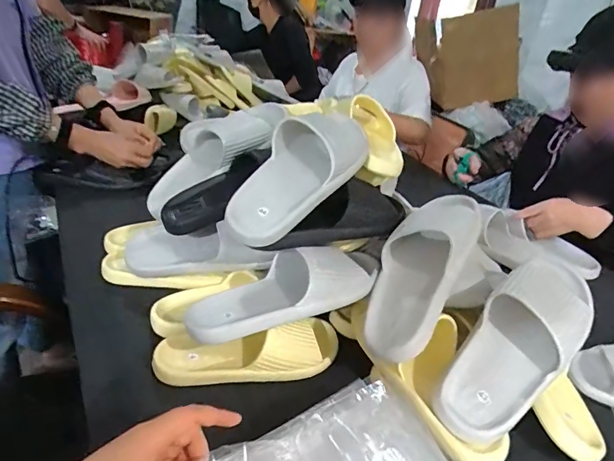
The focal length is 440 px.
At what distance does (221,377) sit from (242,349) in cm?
4.2

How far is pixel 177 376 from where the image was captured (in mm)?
538

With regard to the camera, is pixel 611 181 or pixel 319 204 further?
pixel 611 181

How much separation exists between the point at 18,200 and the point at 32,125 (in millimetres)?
153

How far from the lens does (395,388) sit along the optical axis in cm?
50.8

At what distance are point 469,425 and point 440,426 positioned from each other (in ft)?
0.103

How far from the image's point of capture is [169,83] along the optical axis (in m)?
1.619

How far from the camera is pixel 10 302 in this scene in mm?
869

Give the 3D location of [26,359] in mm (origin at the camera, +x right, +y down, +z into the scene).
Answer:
(-883, 406, 1390)

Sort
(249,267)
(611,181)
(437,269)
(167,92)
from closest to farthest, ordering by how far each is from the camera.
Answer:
(437,269), (249,267), (611,181), (167,92)

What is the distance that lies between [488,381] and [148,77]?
1529 mm

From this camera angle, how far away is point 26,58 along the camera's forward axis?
100.1cm

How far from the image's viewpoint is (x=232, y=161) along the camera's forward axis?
70.7cm

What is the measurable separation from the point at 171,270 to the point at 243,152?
0.215 m

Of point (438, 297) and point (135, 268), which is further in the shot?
point (135, 268)

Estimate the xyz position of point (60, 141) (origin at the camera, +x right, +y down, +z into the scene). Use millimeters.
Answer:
(-498, -179, 892)

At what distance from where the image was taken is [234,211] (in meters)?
0.562

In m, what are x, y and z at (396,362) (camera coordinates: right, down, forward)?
(0.104, 0.154, 0.516)

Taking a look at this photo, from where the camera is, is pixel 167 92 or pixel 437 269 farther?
pixel 167 92

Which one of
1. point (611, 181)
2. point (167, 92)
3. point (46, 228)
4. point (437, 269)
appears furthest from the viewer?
point (167, 92)

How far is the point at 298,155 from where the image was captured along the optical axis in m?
0.639

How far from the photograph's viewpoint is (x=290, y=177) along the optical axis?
1.955 ft

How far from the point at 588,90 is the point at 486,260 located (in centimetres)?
64.3
